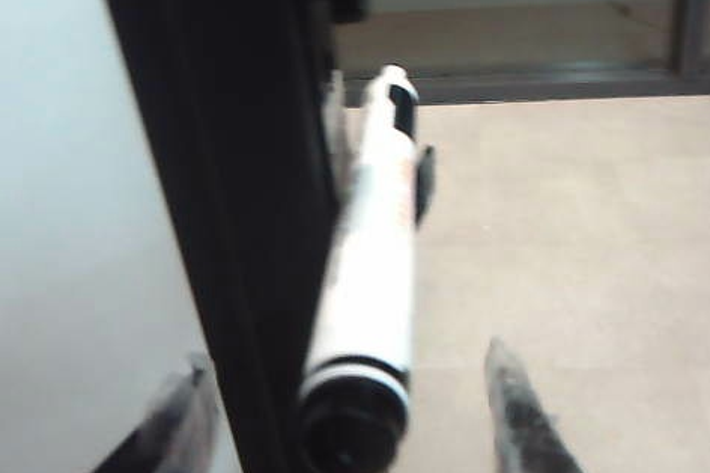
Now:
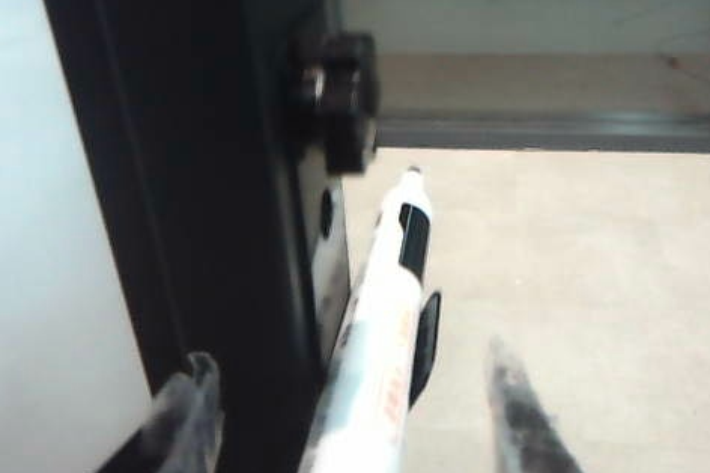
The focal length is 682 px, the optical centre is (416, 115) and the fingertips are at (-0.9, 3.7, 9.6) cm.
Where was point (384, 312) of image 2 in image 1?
[385, 160]
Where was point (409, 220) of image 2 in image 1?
[398, 97]
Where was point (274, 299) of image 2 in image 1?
[294, 130]
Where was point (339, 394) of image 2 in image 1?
[354, 215]
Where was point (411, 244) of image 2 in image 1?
[403, 116]
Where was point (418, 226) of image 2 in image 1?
[408, 104]
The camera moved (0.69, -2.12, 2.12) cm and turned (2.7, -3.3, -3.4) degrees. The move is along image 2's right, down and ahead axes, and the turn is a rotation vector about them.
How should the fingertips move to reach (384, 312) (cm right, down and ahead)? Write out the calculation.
Same point in image 1: (385, 160)
Lens distortion: small
Corrected for the turn = (385, 160) rotated by (-2.7, 3.3, 3.4) degrees = (421, 192)
Shift in y = 192 - 312 = -120 px
Pixels from centre = 192 - 115 = 77 px
Depth = (focal length * move down - pixels from centre * move ahead) / shift = (682 * (-2.12) - 77 * 2.12) / (-120) = (-1445.84 - 163.24) / (-120) = -1609.08 / (-120) = 13.4 cm
Right of the camera = (x - centre x) * depth / focal length = (384 - 416) * 13.4 / 682 = -0.6 cm
Down from the camera = (y - centre y) * depth / focal length = (312 - 115) * 13.4 / 682 = 3.9 cm
Offset = (right, down, depth) - fingertips = (-0.6, 3.9, 13.4) - (-0.9, 3.7, 9.6) = (0.3, 0.2, 3.8) cm
Between the fingers? no
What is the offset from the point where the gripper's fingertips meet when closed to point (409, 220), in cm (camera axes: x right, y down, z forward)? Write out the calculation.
Same point in image 1: (398, 97)
Lens distortion: small
Corrected for the turn = (398, 97) rotated by (-2.7, 3.3, 3.4) degrees = (437, 129)
Shift in y = 129 - 220 = -91 px
Pixels from centre = 129 - 115 = 14 px
Depth = (focal length * move down - pixels from centre * move ahead) / shift = (682 * (-2.12) - 14 * 2.12) / (-91) = (-1445.84 - 29.68) / (-91) = -1475.52 / (-91) = 16.2 cm
Right of the camera = (x - centre x) * depth / focal length = (409 - 416) * 16.2 / 682 = -0.2 cm
Down from the camera = (y - centre y) * depth / focal length = (220 - 115) * 16.2 / 682 = 2.5 cm
Offset = (right, down, depth) - fingertips = (-0.2, 2.5, 16.2) - (-0.9, 3.7, 9.6) = (0.7, -1.2, 6.6) cm
Between the fingers? no
